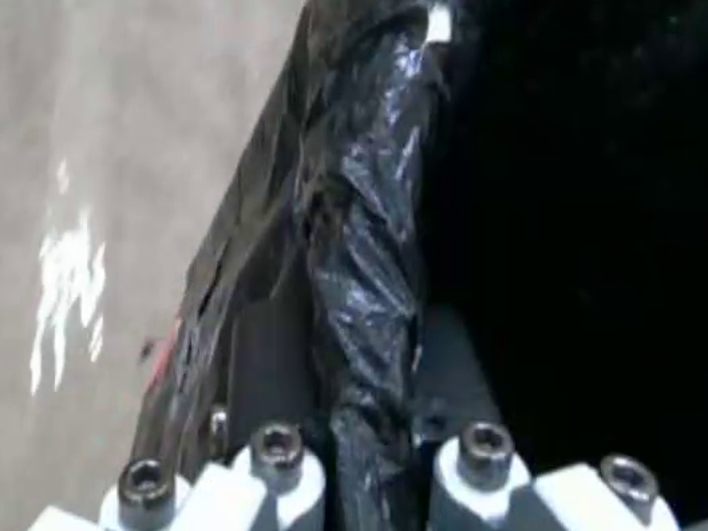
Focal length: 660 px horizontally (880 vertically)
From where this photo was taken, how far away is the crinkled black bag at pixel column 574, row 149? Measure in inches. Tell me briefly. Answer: Approximately 8 in.
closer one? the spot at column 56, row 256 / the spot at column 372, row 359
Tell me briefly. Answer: That's the spot at column 372, row 359.
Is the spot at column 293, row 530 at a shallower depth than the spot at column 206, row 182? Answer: yep
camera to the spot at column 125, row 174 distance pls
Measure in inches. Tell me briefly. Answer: About 20 in from the camera.
